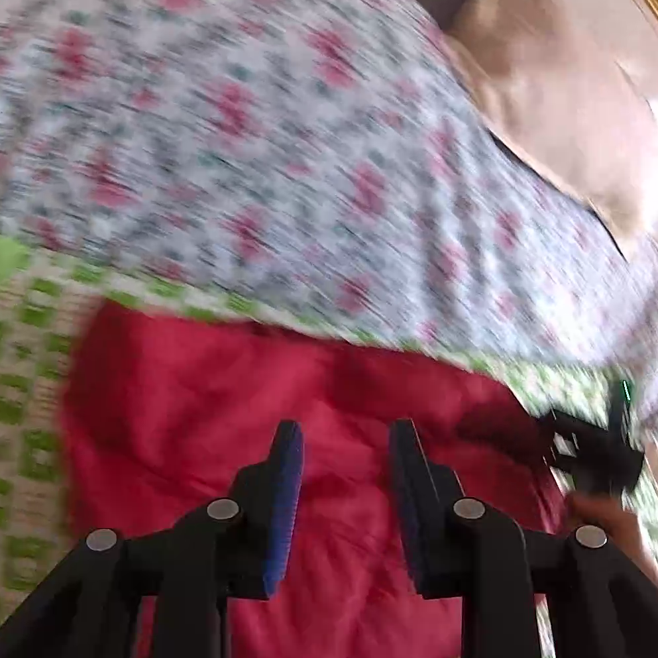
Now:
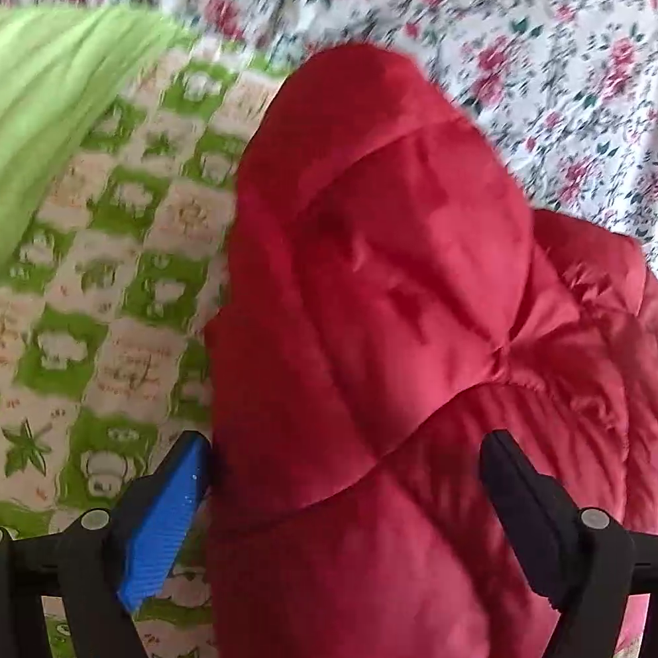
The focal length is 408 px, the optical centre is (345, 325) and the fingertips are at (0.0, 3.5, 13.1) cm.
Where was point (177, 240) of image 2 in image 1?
[41, 422]
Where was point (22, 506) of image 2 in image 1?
out of view
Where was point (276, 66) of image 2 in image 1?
[90, 270]
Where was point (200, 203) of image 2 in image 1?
[52, 393]
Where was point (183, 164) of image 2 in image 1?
[38, 365]
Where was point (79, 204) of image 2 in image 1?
out of view
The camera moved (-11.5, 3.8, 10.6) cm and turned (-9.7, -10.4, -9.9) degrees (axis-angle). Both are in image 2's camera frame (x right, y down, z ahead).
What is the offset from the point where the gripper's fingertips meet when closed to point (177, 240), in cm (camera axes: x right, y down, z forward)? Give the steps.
In image 1: (41, 422)
Lens distortion: too large to triangulate
Depth by eye ≈ 20.8 cm
Right of the camera ≈ -9.3 cm
Down from the camera ≈ -4.7 cm
From the fingertips = (right, down, depth) − fingertips = (-9.3, -4.7, 20.8) − (0.0, 3.5, 13.1) = (-9.3, -8.2, 7.7) cm
Between the fingers? no
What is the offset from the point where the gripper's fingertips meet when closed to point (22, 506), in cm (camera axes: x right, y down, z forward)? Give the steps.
In image 1: out of view, so can't triangulate
Depth by eye ≈ 11.4 cm
Right of the camera ≈ -13.1 cm
Down from the camera ≈ 7.3 cm
From the fingertips = (right, down, depth) − fingertips = (-13.1, 7.3, 11.4) − (0.0, 3.5, 13.1) = (-13.1, 3.8, -1.7) cm
Between the fingers? no
